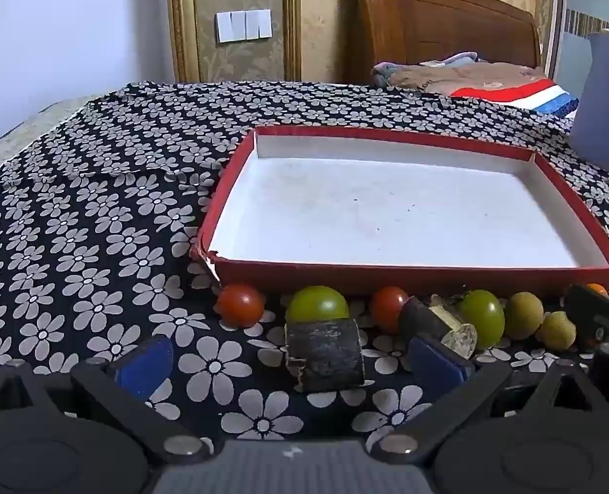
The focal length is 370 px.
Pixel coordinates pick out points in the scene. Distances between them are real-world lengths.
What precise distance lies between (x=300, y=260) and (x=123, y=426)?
0.200 meters

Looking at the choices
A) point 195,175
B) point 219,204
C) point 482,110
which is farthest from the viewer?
point 482,110

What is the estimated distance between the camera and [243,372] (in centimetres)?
17.2

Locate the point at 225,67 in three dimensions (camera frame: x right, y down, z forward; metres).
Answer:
(-0.224, -0.519, 0.951)

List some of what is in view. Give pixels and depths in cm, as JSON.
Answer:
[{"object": "wooden headboard", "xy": [438, 17], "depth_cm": 126.5}, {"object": "shallow red box", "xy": [418, 274], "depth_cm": 20.6}]

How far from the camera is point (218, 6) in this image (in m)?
0.834

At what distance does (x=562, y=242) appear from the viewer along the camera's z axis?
0.917 ft

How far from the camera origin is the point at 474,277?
20.8 cm

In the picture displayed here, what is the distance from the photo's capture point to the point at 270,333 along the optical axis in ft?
0.689

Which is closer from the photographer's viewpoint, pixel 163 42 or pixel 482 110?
pixel 482 110

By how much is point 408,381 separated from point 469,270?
80 millimetres

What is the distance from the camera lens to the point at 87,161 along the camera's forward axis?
0.394 m

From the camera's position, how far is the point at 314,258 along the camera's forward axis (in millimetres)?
258

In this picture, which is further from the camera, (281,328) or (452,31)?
(452,31)

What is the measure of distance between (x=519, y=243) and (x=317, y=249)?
0.175 m

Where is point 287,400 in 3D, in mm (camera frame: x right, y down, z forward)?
(-8, 73, 162)

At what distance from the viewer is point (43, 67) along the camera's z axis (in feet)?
2.224

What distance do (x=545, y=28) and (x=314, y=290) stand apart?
3.201 m
